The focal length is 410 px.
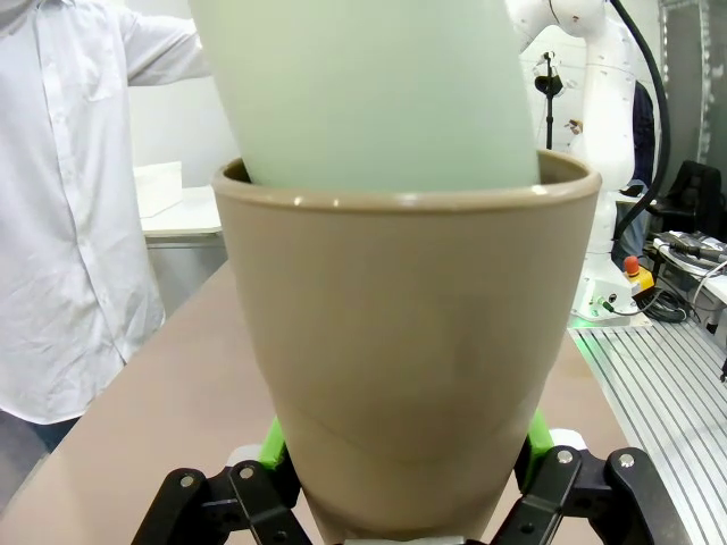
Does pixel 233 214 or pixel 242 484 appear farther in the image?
pixel 242 484

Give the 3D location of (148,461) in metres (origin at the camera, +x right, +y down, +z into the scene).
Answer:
(-0.210, 0.177, 0.335)

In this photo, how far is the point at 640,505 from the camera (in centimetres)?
6.4

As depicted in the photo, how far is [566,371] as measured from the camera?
45.1 cm

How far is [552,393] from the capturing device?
419 mm

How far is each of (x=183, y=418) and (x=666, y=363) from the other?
2.721 ft

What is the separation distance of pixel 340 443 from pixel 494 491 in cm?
4.8

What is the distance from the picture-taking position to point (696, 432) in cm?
46.9

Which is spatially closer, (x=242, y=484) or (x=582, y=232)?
(x=582, y=232)

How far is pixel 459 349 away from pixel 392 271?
0.018m

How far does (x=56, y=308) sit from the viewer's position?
1.594 ft

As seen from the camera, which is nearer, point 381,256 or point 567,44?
point 381,256

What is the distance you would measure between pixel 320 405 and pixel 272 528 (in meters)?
0.032

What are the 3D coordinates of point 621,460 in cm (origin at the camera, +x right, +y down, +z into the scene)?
(6.3, 4.4, 8.0)

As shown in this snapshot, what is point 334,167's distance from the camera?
0.203ft

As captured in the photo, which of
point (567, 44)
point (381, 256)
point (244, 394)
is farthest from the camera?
point (567, 44)

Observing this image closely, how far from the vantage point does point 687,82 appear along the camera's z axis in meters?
2.652

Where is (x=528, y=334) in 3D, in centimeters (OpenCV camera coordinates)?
(2.8, 0.9, 6.6)

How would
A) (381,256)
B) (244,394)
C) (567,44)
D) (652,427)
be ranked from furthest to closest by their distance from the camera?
1. (567,44)
2. (652,427)
3. (244,394)
4. (381,256)

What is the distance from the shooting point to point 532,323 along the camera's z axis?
6.5 centimetres

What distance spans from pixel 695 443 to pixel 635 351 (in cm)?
27.8

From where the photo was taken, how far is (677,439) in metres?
0.467

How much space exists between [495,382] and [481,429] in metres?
0.013
